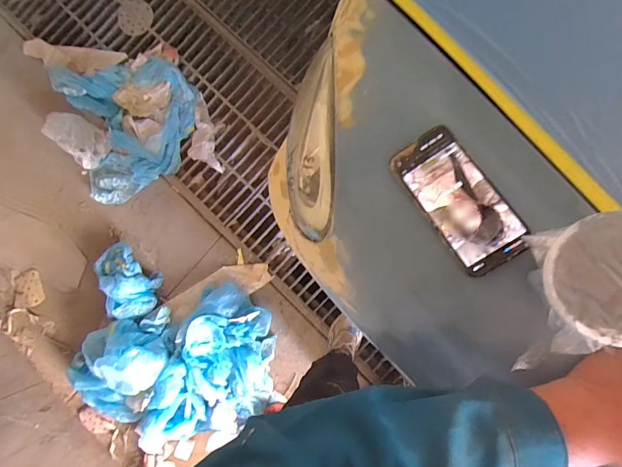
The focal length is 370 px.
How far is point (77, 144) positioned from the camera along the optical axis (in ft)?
4.54

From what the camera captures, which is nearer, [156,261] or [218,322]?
[218,322]

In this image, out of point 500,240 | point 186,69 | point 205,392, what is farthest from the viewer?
point 186,69

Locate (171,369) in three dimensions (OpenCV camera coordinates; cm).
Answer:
(-48.9, 47.8, 128.8)

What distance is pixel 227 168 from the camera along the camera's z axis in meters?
1.41

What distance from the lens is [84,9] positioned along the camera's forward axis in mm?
1467

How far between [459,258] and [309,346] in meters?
1.06

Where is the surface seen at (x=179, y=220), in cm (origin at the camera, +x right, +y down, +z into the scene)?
(-49.9, -4.8, 139.8)

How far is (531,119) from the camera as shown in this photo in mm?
394

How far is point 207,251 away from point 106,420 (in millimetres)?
757

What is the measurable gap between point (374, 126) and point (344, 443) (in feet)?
1.11

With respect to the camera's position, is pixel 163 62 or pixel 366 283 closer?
pixel 366 283

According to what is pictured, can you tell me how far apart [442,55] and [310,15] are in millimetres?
1154

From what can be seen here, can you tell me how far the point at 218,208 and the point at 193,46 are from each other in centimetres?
65.1

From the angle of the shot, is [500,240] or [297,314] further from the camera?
[297,314]

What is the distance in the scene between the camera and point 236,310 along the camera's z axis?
1.33 meters

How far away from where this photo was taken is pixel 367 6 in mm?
505

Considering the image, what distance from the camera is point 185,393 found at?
128.9 centimetres

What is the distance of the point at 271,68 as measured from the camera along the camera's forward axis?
1.41 metres

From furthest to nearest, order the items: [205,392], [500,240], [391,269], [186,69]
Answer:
[186,69], [205,392], [391,269], [500,240]

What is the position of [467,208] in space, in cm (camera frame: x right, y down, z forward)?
(16.7, -2.7, 39.2)

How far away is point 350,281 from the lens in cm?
48.3

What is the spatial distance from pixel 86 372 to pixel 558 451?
154.3 centimetres
